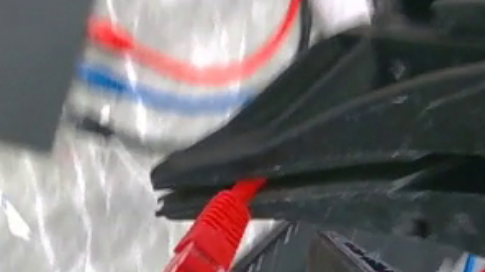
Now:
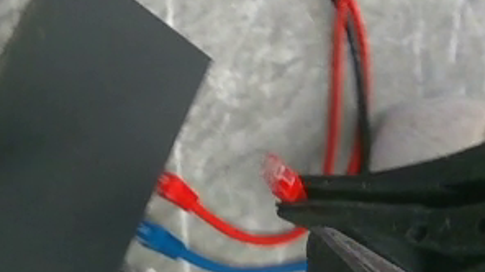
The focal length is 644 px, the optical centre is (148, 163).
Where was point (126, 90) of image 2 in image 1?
out of view
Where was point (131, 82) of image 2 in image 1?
out of view
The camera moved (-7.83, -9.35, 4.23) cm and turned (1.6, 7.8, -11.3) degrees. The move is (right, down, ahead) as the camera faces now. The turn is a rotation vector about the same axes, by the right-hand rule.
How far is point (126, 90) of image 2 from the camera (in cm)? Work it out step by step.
Same point in image 1: out of view, so can't triangulate
Depth ≈ 32.9 cm
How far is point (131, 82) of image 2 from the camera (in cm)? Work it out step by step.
Same point in image 1: out of view, so can't triangulate
Depth ≈ 33.0 cm
